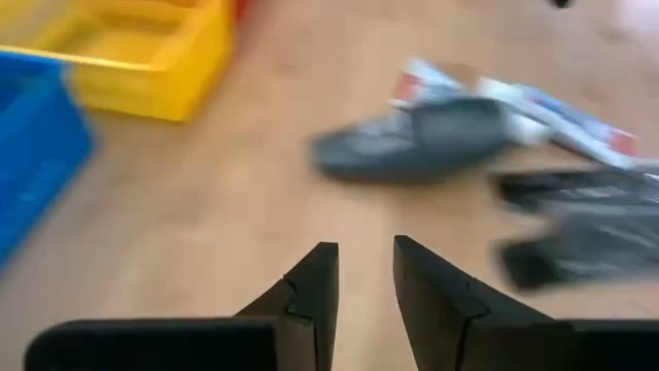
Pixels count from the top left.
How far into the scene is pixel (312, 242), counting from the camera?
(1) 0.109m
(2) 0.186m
2
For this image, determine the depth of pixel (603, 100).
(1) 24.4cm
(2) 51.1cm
1
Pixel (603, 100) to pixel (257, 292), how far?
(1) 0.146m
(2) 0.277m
2
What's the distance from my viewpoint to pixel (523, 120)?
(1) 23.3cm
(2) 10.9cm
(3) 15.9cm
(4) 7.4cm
1
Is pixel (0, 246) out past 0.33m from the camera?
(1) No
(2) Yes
1
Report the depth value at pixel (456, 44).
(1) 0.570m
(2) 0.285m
2
